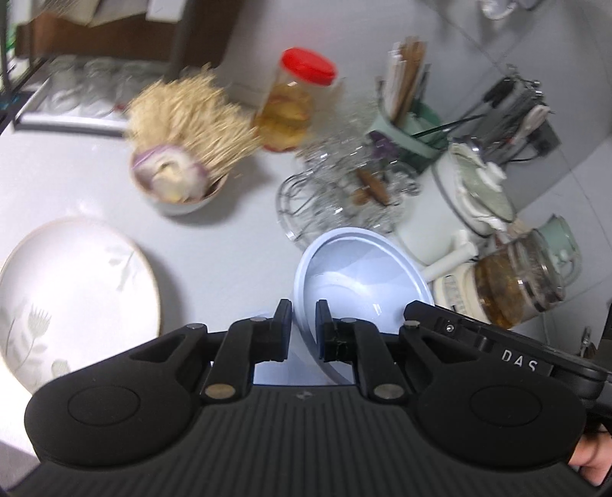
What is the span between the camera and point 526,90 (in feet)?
1.270

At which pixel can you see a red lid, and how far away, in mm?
(309, 65), 374 mm

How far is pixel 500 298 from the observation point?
423 mm

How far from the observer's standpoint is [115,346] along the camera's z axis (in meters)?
0.225

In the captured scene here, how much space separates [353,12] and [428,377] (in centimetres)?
50.5

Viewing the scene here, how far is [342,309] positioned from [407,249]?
357 mm

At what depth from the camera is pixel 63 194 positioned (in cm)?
27.2

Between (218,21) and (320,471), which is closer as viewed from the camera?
(320,471)

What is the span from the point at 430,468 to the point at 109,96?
0.529 m

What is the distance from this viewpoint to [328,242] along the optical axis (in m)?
0.185

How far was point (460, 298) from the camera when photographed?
0.473 m

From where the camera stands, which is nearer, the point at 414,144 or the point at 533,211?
the point at 414,144

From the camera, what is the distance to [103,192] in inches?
11.95

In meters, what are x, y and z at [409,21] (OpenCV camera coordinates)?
(0.180, -0.380, 0.365)

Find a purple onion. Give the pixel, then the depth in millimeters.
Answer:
(180, 172), 263 millimeters

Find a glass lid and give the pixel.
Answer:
[487,198]

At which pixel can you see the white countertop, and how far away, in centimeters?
(214, 245), 34.9 centimeters

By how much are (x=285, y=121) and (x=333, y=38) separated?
0.175 metres

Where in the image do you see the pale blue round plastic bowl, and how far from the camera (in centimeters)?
(360, 279), 21.3 centimeters

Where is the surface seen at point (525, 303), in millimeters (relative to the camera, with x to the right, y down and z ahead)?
(384, 111, 385)

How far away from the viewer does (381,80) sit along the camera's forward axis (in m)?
0.425

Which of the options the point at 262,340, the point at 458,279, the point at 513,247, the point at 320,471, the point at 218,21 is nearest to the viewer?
the point at 320,471
